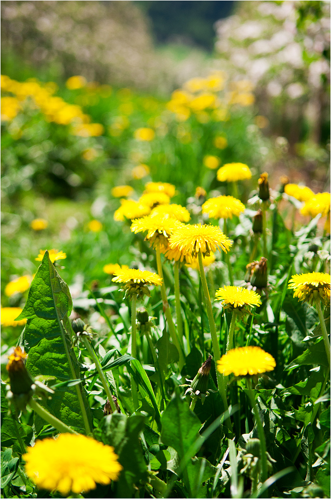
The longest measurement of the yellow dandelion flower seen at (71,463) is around 5 centimeters.
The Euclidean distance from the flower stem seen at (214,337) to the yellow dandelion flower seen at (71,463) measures 12 centimeters.
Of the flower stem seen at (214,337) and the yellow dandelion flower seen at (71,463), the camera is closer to the yellow dandelion flower.
